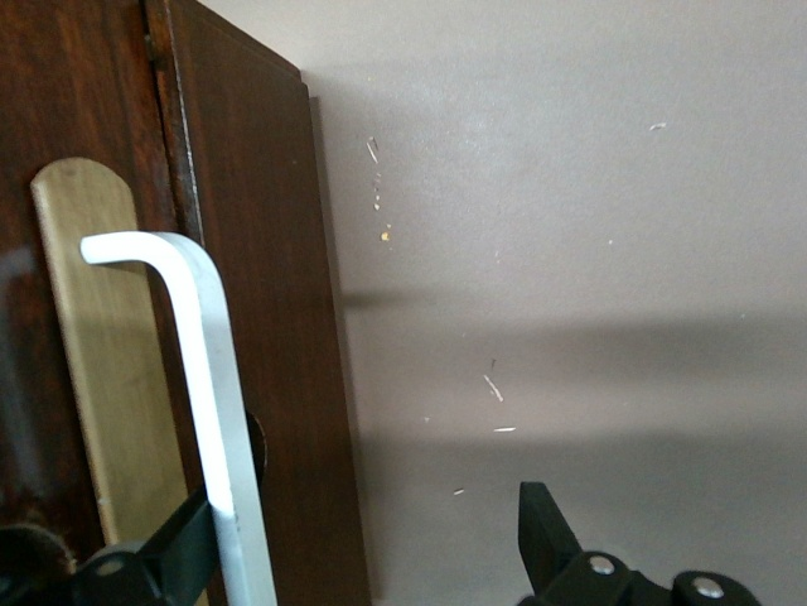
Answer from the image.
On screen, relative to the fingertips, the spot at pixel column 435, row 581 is lower.
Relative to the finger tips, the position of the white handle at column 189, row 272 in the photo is higher.
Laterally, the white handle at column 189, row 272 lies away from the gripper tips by 4.3 cm left.
